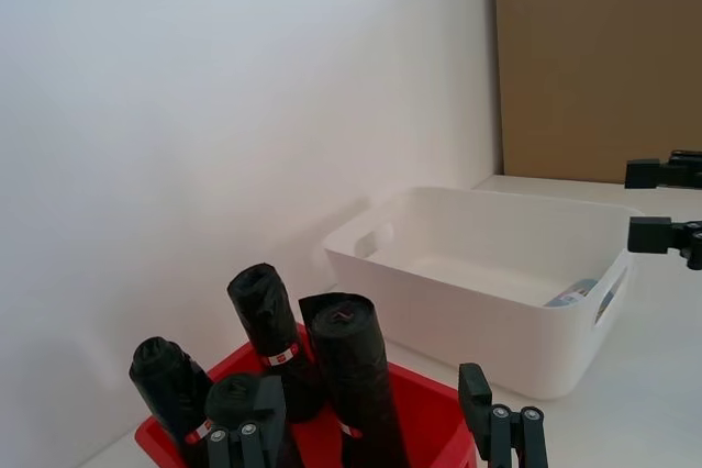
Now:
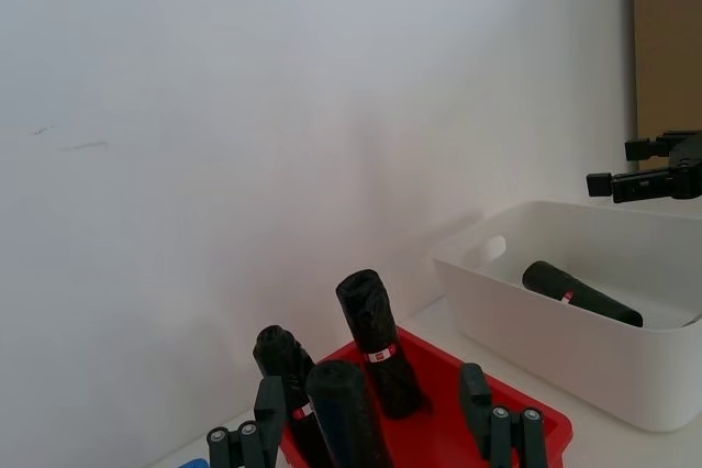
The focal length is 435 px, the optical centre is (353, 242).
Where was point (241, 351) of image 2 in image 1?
[111, 372]
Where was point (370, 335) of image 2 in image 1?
[270, 336]
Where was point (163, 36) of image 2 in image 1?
out of view
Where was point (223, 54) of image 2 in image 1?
[64, 4]
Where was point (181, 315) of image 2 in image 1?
[22, 336]
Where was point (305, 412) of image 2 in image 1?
[201, 434]
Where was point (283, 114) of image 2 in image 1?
[150, 87]
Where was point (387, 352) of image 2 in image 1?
[289, 352]
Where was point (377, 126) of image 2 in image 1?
[260, 107]
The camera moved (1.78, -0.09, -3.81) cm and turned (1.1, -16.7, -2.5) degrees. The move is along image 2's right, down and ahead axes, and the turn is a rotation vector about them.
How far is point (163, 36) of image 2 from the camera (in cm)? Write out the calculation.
In image 1: out of view, so can't triangulate
Depth: about 42.9 cm
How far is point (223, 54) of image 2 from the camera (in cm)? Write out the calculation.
In image 1: (64, 4)
Lens distortion: small
With the camera's turn undone = (64, 4) rotated by (-1.1, 16.7, 2.5) degrees = (231, 36)
Disparity in y = 36 - 54 = -18 px
Pixels from centre = 36 - 242 = -206 px
Depth = (focal length * move down - pixels from centre * move ahead) / disparity = (435 * (-0.09) - (-206) * (-3.81)) / (-18) = (-39.15 - 784.86) / (-18) = -824.01 / (-18) = 45.8 cm
